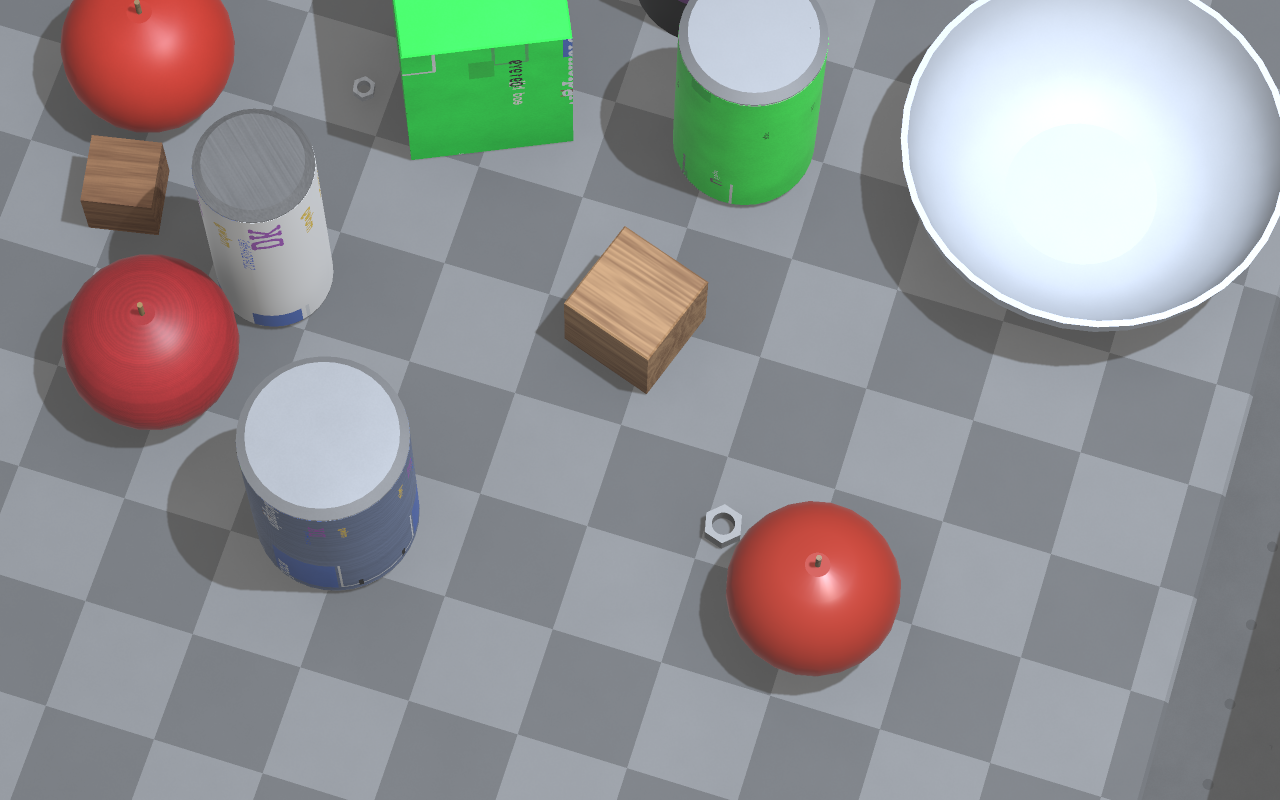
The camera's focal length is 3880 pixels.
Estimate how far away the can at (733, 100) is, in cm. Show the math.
Physical size: about 6.4 cm
Endpoints: (675, 97), (819, 105)
Size in pixels = sqrt((819 - 675)^2 + (105 - 97)^2) = 144 px
Distance from the camera = focal length * physical size / size in pixels = 3880 * 6.4 / 144 = 172.4 cm
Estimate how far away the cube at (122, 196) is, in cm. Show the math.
Physical size: about 4.3 cm
Endpoints: (119, 230), (129, 139)
Size in pixels = sqrt((129 - 119)^2 + (230 - 139)^2) = 92 px
Distance from the camera = focal length * physical size / size in pixels = 3880 * 4.3 / 92 = 181.3 cm
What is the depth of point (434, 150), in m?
1.801
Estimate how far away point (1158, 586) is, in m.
1.743
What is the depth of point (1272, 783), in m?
2.424
